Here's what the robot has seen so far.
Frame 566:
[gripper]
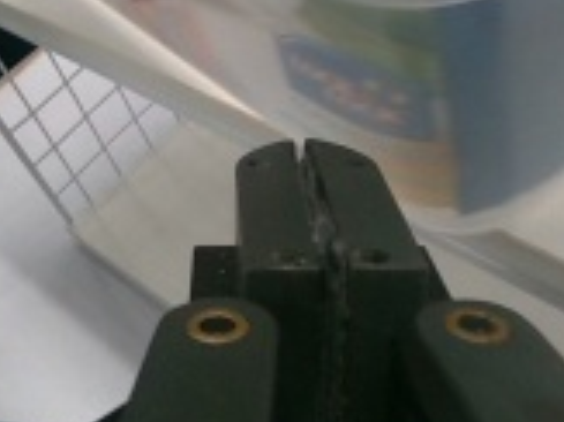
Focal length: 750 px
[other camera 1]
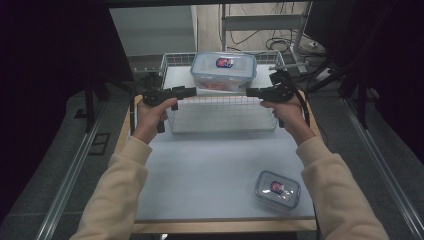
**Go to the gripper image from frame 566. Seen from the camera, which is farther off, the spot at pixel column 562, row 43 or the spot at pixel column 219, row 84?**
The spot at pixel column 219, row 84, by depth.

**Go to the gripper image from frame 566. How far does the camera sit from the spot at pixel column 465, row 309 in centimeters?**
Around 7.5 cm.

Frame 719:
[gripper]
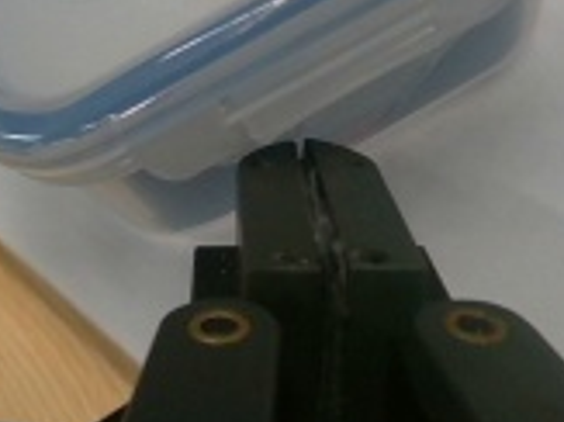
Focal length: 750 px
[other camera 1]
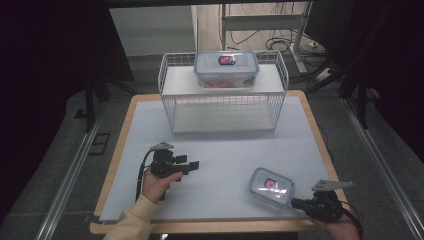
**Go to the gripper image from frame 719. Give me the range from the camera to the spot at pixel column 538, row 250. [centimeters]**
13.0 cm from the camera.

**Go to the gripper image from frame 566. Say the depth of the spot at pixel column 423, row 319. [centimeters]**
Looks like 7.3 cm.

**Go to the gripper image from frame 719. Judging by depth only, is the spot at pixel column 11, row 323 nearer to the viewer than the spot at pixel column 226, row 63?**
no

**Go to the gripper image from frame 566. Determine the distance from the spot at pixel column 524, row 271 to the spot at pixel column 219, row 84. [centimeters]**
Around 8.1 cm, point to point.

